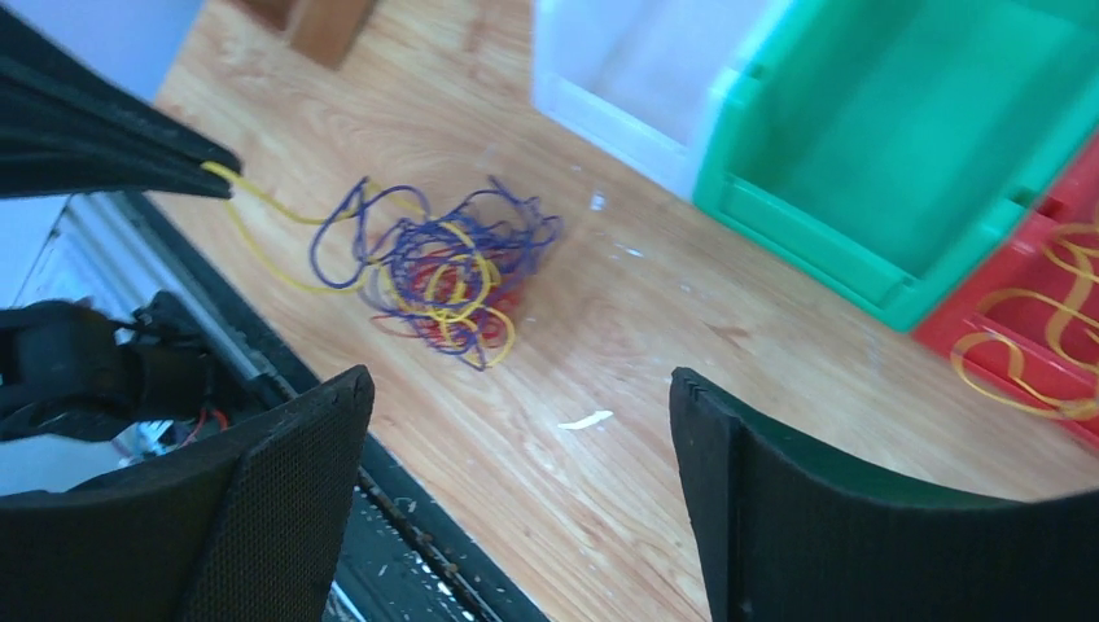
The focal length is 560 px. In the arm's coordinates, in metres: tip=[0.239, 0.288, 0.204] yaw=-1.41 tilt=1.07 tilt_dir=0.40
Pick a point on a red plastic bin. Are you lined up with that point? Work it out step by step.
Red plastic bin: at (1012, 264)
Where the gripper would land, going straight down: (664, 389)
Gap right in the image ≈ 0.146 m
Gap up in the image ≈ 0.045 m
Image right, in the arm's axes = (cos(yaw), sin(yaw)) = (cos(-1.41), sin(-1.41)) = (0.160, -0.987)
Image up, in the arm's axes = (-sin(yaw), cos(yaw)) = (0.987, 0.160)
Move = gap right * image right + gap up * image up = 0.146 * (0.160, -0.987) + 0.045 * (0.987, 0.160) = (0.068, -0.137) m
Target = tip + move = (0.239, 0.288) + (0.068, -0.137) = (0.307, 0.151) m
Length of the move = sqrt(0.068^2 + (-0.137)^2) = 0.153 m
Lined up (within 0.02 m)? 0.153 >= 0.02, so no
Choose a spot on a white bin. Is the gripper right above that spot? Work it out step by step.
White bin: at (639, 58)
Where the gripper would land, going straight down: (664, 389)
Gap right in the image ≈ -0.008 m
Gap up in the image ≈ 0.208 m
Image right, in the arm's axes = (cos(yaw), sin(yaw)) = (cos(-1.41), sin(-1.41)) = (0.160, -0.987)
Image up, in the arm's axes = (-sin(yaw), cos(yaw)) = (0.987, 0.160)
Move = gap right * image right + gap up * image up = -0.008 * (0.160, -0.987) + 0.208 * (0.987, 0.160) = (0.204, 0.041) m
Target = tip + move = (0.239, 0.288) + (0.204, 0.041) = (0.443, 0.329) m
Length of the move = sqrt(0.204^2 + 0.041^2) = 0.208 m
Lined up (within 0.02 m)? 0.208 >= 0.02, so no
